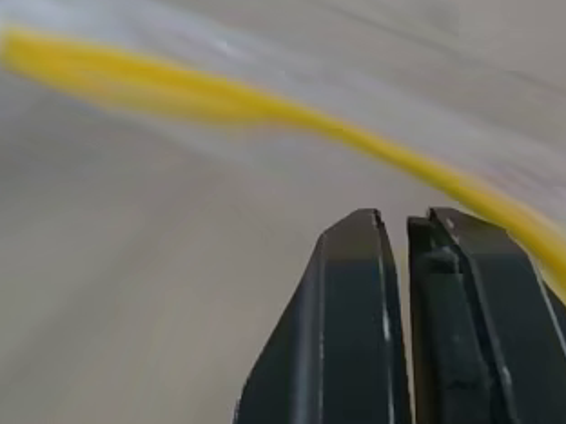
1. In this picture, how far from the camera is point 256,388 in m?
It's roughly 0.067 m from the lens.
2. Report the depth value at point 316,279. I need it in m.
Around 0.074 m.
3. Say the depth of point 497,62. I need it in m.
About 0.286 m from the camera.
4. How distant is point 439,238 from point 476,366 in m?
Close to 0.020 m.
